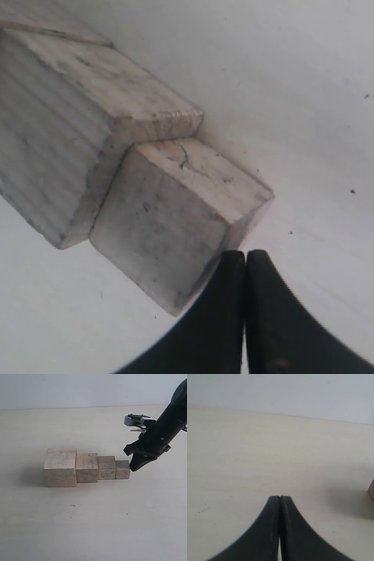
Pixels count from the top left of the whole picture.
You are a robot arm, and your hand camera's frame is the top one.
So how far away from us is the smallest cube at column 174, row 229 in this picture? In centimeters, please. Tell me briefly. 11.0 cm, roughly.
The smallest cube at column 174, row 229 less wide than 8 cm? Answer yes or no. yes
